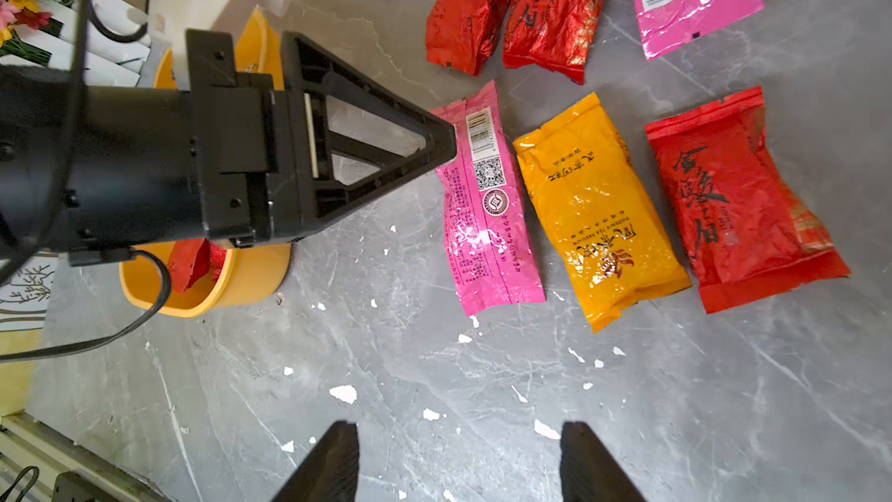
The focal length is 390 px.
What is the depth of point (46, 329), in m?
0.549
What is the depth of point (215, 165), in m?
0.130
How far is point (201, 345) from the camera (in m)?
0.389
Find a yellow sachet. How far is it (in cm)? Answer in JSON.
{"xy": [589, 198], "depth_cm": 20.8}
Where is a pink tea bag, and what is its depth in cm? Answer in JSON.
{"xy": [496, 276], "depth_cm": 24.4}
